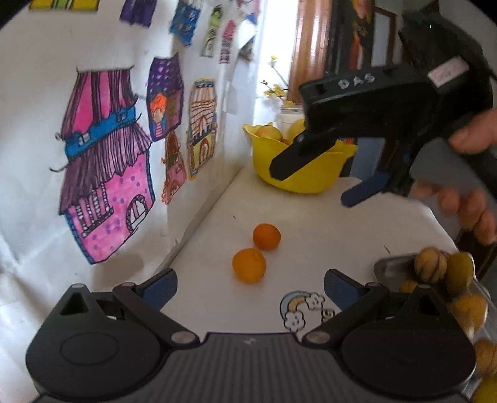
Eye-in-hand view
The camera sees the small brownish round fruit located at (408, 286) at a depth of 8.1 inches.
The small orange located at (249, 262) has a width of 1.2 inches.
Of the small orange located at (249, 262) and the yellow bowl, nearest the camera position is the small orange.
